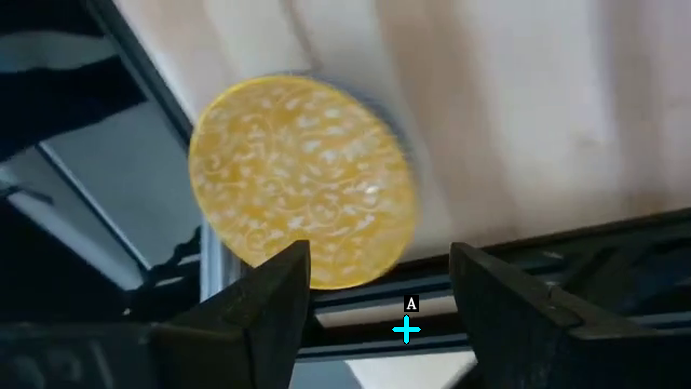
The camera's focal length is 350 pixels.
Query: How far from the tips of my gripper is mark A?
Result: Measured at the fingertips, my distance to mark A is 13.5 cm.
